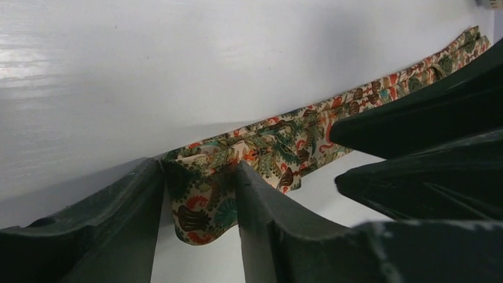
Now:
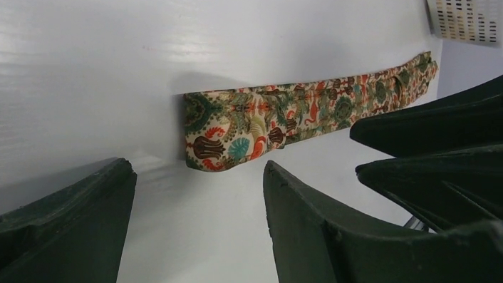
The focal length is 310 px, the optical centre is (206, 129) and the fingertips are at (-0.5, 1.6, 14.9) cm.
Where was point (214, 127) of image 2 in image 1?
[194, 196]
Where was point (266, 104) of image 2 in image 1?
[253, 152]
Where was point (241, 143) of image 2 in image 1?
[228, 206]
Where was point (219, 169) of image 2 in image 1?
[207, 241]
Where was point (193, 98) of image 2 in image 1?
[168, 165]
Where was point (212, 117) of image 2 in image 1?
[191, 186]
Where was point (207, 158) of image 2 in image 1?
[192, 231]
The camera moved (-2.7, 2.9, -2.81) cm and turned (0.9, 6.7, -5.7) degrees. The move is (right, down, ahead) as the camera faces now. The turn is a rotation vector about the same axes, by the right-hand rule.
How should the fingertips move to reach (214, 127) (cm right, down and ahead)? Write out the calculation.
In image 1: (194, 196)
Lens distortion: small
Without the rotation = (194, 196) rotated by (-0.9, -6.7, 5.7) degrees = (150, 199)
Shift in y = 199 - 127 = 72 px
Pixels from centre = 199 - 129 = 70 px
Depth = (focal length * move down - pixels from centre * move ahead) / shift = (310 * 2.9 - 70 * (-2.81)) / 72 = (899 - (-196.7)) / 72 = 1095.7 / 72 = 15.2 cm
Right of the camera = (x - centre x) * depth / focal length = (214 - 206) * 15.2 / 310 = 0.4 cm
Down from the camera = (y - centre y) * depth / focal length = (127 - 129) * 15.2 / 310 = -0.1 cm
From the fingertips = (right, down, depth) - fingertips = (0.4, -0.1, 15.2) - (-0.5, 1.6, 14.9) = (0.9, -1.7, 0.3) cm
Would closing now pinch that exact spot? no
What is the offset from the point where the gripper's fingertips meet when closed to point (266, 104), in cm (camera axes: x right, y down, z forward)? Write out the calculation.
In image 1: (253, 152)
Lens distortion: small
Without the rotation = (253, 152) rotated by (-0.9, -6.7, 5.7) degrees = (214, 159)
Shift in y = 159 - 104 = 55 px
Pixels from centre = 159 - 129 = 30 px
Depth = (focal length * move down - pixels from centre * move ahead) / shift = (310 * 2.9 - 30 * (-2.81)) / 55 = (899 - (-84.3)) / 55 = 983.3 / 55 = 17.9 cm
Right of the camera = (x - centre x) * depth / focal length = (266 - 206) * 17.9 / 310 = 3.5 cm
Down from the camera = (y - centre y) * depth / focal length = (104 - 129) * 17.9 / 310 = -1.4 cm
From the fingertips = (right, down, depth) - fingertips = (3.5, -1.4, 17.9) - (-0.5, 1.6, 14.9) = (4.0, -3.0, 3.0) cm
Would closing now pinch that exact spot? no
